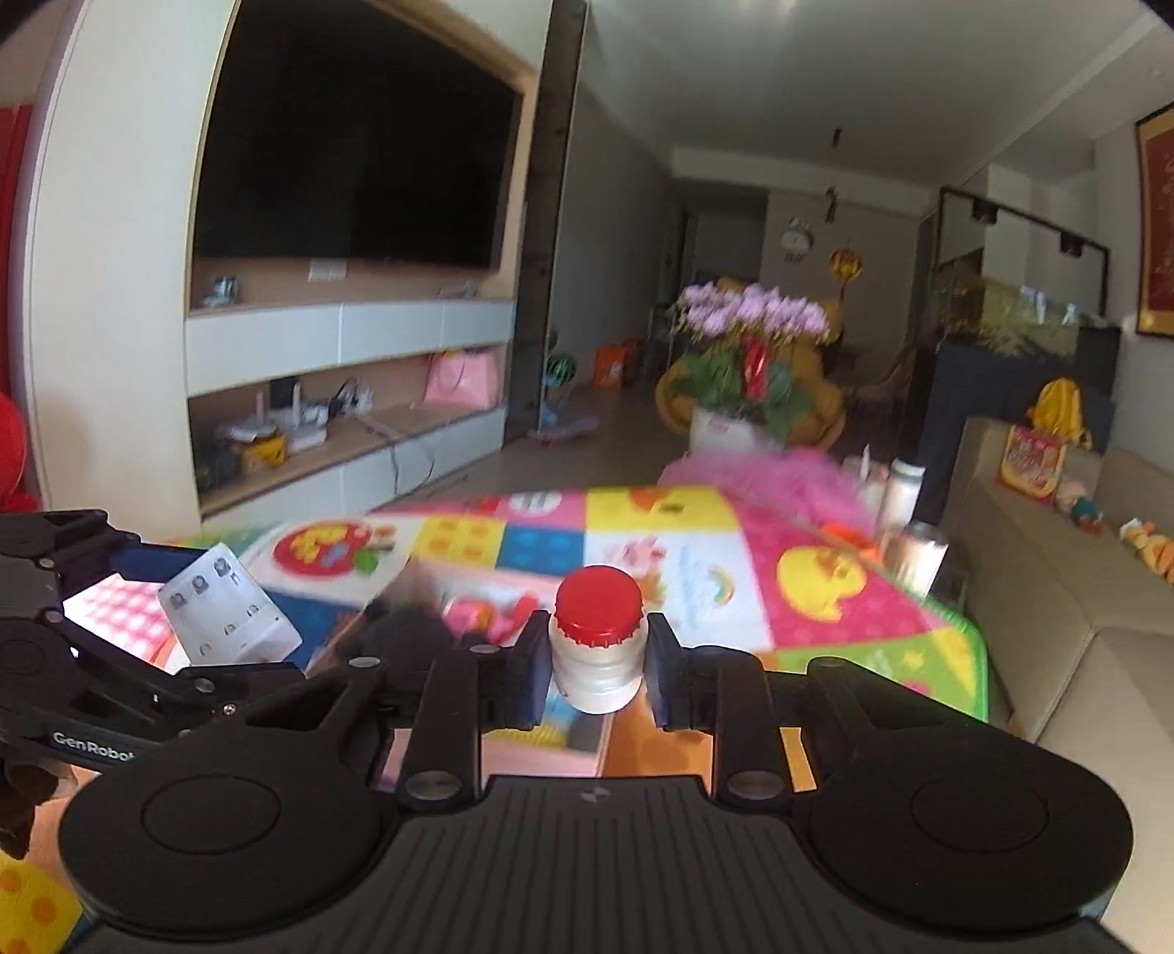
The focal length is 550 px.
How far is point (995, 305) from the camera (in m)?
1.878
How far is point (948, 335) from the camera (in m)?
1.877
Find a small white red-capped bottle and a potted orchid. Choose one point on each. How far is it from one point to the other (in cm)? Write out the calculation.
Small white red-capped bottle: at (596, 624), depth ≈ 10.7 cm
Potted orchid: at (748, 395), depth ≈ 130.5 cm
Gap in the image plane ≈ 46.2 cm
Depth gap = 130.5 − 10.7 = 119.8 cm
Straight-line distance = √(gap in the image plane² + depth gap²) = √(46.2² + 119.8²) = 128.4 cm
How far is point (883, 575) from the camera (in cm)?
61.5
